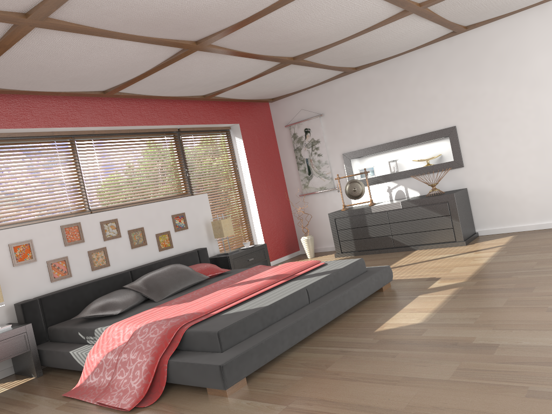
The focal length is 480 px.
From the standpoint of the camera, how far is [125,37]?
348 centimetres

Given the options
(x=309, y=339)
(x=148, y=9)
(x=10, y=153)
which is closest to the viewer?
(x=148, y=9)

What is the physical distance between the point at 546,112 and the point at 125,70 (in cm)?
439

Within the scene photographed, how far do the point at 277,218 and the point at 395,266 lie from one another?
8.25 feet

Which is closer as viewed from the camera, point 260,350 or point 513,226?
point 260,350

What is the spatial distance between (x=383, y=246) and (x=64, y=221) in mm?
3690

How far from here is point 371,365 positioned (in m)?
2.60

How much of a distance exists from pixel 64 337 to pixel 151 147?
2.67m

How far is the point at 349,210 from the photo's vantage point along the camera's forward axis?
6238 mm

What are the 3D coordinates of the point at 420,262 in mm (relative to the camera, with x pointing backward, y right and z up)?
(-4995, 1507, -583)

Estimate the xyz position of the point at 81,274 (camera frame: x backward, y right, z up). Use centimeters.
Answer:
(-459, -187, -64)

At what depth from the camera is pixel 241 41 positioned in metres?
4.10

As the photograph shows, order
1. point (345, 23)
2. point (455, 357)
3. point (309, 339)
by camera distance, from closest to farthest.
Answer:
point (455, 357) < point (309, 339) < point (345, 23)

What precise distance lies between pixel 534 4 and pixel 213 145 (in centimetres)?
414

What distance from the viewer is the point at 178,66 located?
4.44 metres

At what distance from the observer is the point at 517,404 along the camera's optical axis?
1.91 metres

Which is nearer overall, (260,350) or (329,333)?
(260,350)

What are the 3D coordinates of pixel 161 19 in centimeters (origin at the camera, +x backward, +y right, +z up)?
(-323, -77, 126)

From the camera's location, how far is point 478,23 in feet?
17.1

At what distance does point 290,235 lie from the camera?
7.40 metres

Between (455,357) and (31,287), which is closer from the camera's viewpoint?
(455,357)

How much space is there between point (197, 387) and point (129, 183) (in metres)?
3.23

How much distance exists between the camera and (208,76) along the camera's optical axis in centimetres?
485
